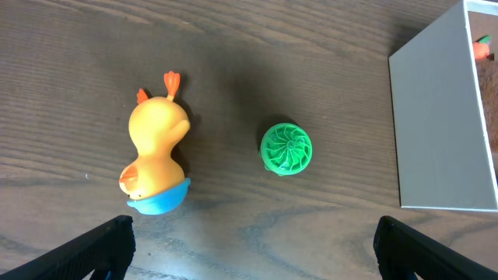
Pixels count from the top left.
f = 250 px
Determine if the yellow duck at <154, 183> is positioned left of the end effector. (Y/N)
Y
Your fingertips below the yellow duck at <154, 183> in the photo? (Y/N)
Y
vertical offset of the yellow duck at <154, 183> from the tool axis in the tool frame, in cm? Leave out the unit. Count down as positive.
4.8
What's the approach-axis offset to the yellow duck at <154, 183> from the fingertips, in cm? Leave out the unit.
9.5
